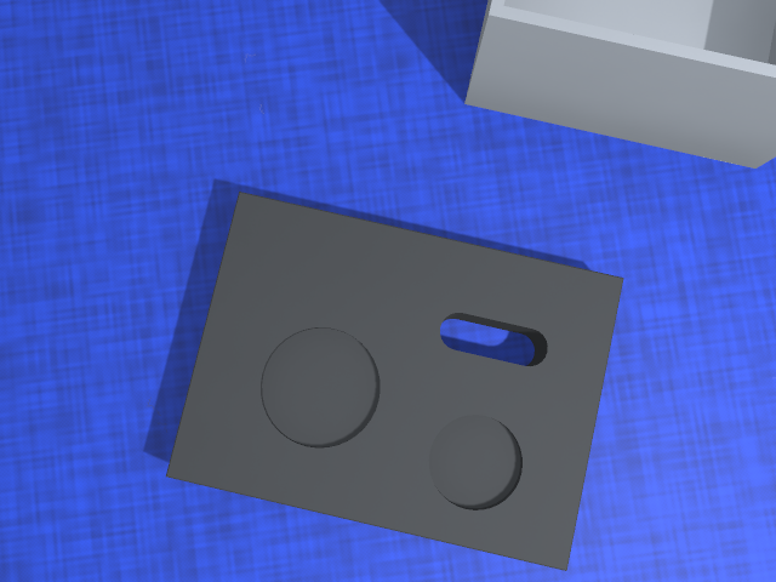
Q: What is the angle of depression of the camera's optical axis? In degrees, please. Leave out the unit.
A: 83
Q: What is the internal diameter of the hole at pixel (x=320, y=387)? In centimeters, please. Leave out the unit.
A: 4
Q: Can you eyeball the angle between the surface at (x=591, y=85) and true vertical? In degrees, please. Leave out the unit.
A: 0
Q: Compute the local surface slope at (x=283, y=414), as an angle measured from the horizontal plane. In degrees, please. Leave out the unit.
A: 0
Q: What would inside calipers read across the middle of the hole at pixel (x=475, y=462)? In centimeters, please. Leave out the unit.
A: 3
